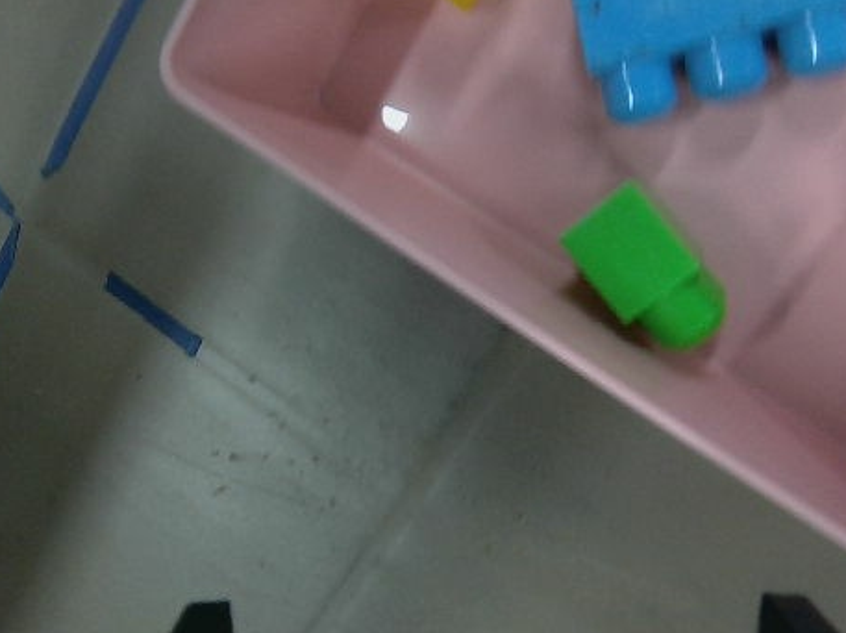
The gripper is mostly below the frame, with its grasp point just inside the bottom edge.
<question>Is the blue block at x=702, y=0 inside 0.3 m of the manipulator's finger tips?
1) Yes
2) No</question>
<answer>1</answer>
